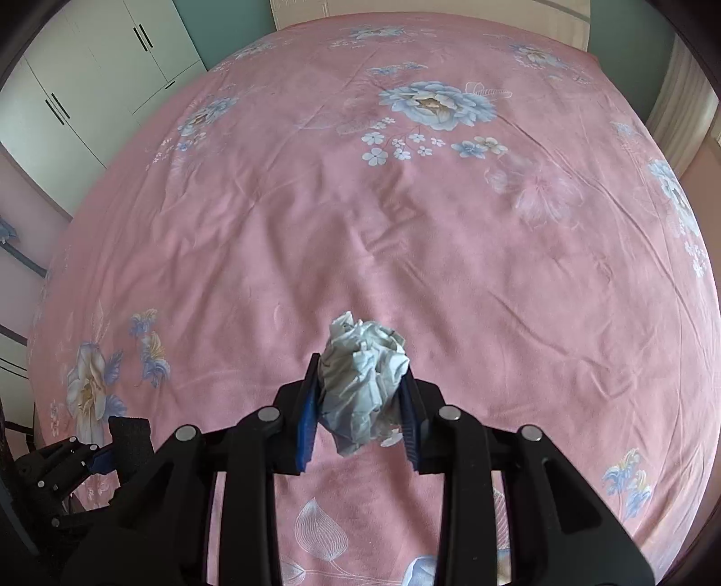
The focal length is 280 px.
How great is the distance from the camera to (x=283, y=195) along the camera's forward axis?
0.35 meters

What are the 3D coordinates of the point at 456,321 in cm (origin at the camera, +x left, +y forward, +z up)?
(-9.2, 24.5, -2.4)

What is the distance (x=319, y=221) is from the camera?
0.32 meters

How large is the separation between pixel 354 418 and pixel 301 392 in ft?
0.06

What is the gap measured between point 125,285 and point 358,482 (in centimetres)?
45.1

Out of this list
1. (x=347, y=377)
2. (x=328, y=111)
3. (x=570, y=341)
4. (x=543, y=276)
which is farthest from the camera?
(x=328, y=111)

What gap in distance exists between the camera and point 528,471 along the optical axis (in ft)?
0.16

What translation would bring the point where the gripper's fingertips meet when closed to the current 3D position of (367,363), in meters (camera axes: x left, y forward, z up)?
(-0.002, -0.041, 0.014)

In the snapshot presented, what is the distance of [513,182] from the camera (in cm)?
30.2

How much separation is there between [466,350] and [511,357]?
0.151 feet

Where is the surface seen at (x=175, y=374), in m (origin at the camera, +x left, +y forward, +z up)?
(0.213, 0.265, -0.093)

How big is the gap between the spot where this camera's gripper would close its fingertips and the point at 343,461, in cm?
14.0

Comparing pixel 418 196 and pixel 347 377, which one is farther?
pixel 418 196

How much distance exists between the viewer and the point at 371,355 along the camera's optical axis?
90 millimetres

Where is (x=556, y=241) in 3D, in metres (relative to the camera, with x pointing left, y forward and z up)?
(-0.236, 0.261, 0.064)

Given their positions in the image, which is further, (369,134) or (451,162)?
(369,134)

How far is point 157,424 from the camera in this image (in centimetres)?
24.6

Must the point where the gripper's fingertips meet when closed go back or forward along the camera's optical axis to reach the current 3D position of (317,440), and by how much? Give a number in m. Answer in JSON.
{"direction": "forward", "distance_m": 0.095}

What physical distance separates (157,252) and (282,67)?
2.335 ft

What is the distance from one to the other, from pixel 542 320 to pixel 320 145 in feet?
1.26

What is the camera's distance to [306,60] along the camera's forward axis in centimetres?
62.3

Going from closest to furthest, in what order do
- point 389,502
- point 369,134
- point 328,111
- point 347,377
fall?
point 347,377, point 389,502, point 369,134, point 328,111

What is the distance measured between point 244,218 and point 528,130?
48.8 centimetres

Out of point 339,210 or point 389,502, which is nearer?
point 389,502

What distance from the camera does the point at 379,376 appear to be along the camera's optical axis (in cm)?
8.8

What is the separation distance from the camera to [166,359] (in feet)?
0.90

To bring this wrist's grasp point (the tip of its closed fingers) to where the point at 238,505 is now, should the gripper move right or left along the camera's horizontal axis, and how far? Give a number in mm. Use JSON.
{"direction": "left", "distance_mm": 26}
